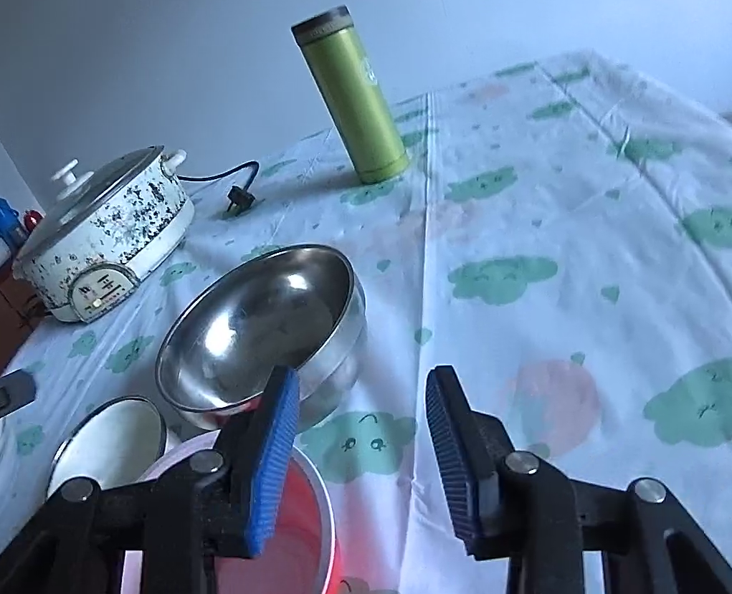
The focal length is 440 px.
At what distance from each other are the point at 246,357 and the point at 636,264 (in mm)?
244

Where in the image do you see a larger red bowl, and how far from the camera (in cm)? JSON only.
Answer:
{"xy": [283, 567], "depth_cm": 17.7}

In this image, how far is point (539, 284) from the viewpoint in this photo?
0.253 metres

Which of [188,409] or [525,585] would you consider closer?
[525,585]

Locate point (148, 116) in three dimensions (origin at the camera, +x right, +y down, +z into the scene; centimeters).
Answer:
(-106.2, -86.5, 183.1)

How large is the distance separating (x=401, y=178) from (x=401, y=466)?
0.315m

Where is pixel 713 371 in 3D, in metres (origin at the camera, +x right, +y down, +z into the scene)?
(0.163, 0.039, 0.159)

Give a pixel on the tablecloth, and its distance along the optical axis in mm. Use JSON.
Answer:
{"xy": [642, 216], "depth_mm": 254}

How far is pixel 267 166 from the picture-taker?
666 mm

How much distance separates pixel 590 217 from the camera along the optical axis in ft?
0.904

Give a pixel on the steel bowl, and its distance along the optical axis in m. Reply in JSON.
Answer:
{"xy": [262, 330], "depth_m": 0.270}

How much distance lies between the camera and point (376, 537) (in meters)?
0.175

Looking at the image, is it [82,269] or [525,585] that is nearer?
[525,585]

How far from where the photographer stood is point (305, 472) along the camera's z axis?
0.519ft

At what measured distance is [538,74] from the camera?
547 millimetres

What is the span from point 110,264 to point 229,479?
1.576 ft

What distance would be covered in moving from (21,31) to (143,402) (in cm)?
260.8

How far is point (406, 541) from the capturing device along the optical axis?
0.168 m

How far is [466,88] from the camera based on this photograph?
600 millimetres

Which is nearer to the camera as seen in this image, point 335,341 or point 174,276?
point 335,341
